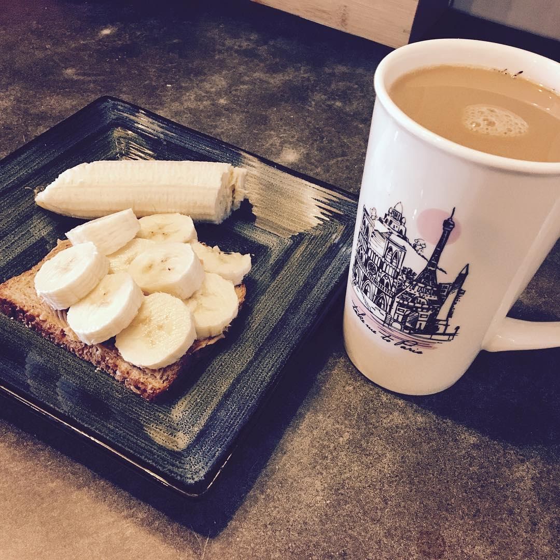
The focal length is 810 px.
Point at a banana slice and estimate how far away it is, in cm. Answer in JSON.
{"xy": [157, 333], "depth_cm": 30.8}
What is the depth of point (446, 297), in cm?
26.8
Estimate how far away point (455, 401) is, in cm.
31.7
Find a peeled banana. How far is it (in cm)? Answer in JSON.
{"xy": [146, 189], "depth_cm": 36.2}
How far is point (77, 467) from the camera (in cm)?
29.5
